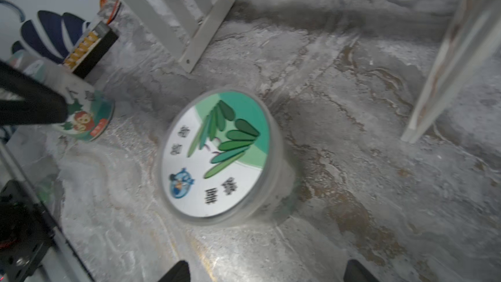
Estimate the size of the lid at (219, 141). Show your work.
True size: about 7.7 cm
Opposite edges: (189, 215), (240, 92)
Size in pixels = sqrt((240 - 189)^2 + (215 - 92)^2) = 133 px
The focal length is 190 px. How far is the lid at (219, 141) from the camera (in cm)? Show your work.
Depth = focal length * true size / size in pixels = 190 * 7.7 / 133 = 11.0 cm
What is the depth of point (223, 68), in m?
0.267
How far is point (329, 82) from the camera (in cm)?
20.7
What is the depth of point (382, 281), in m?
0.142
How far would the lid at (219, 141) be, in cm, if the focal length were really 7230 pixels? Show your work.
Depth = focal length * true size / size in pixels = 7230 * 7.7 / 133 = 418.6 cm
